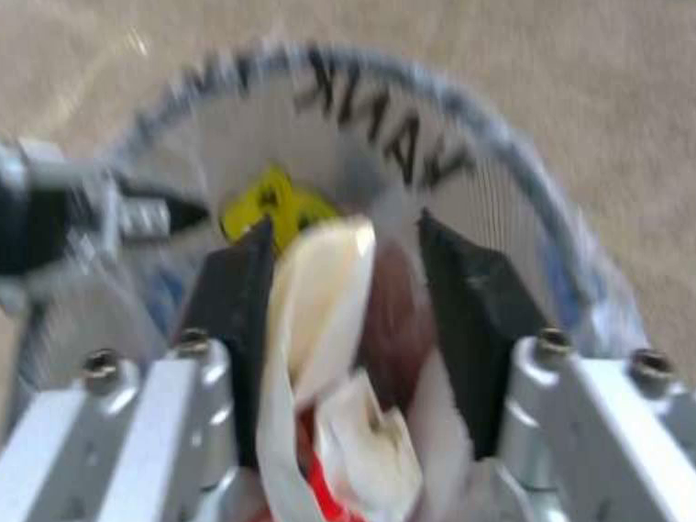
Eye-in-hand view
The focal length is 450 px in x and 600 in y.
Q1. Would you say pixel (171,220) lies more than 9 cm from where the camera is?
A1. yes

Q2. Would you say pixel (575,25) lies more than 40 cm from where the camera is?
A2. yes

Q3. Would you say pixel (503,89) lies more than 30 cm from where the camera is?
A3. yes

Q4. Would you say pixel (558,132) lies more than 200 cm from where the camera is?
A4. no

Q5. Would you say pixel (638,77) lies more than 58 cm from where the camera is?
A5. yes

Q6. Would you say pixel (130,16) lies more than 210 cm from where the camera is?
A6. no

